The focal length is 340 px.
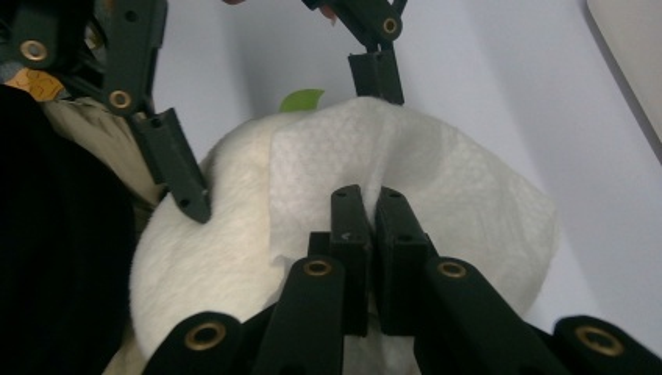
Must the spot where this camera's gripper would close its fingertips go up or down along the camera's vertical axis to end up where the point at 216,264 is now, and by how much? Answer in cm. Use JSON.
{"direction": "down", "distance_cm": 2.0}

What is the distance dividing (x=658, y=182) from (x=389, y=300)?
0.258 meters

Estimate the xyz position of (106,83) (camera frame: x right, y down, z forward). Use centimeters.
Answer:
(-6.6, -3.1, 10.0)

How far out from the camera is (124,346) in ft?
0.982

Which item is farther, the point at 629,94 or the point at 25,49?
the point at 629,94

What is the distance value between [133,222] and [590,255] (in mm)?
376

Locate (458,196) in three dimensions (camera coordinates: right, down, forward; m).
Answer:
(0.035, 0.002, 0.094)

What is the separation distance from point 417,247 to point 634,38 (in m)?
0.270

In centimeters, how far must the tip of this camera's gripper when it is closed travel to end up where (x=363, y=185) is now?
2.1

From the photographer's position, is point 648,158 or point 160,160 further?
point 648,158

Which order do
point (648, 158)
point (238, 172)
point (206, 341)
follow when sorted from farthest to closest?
point (648, 158) > point (238, 172) > point (206, 341)

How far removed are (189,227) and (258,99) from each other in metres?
0.147

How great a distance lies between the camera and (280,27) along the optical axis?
26.9 centimetres

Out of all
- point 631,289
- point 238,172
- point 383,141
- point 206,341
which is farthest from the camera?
point 631,289

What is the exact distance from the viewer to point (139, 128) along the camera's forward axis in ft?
0.351

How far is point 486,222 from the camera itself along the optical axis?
9.3 cm

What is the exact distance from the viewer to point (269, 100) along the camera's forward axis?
249 millimetres

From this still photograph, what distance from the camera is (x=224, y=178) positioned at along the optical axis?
0.127 m

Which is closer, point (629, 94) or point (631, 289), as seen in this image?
point (631, 289)

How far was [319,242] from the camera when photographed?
0.082 meters

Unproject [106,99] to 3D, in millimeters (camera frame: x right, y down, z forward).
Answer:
(-67, -26, 101)

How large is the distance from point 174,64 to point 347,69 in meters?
0.133

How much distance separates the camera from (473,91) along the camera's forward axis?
24.9 centimetres

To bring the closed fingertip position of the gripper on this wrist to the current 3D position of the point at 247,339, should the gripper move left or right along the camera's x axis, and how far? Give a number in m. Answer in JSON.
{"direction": "left", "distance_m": 0.023}

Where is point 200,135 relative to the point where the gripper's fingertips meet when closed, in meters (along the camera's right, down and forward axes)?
(-0.101, -0.044, 0.128)

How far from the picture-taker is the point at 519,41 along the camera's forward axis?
261 mm

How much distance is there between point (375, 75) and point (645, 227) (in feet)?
0.712
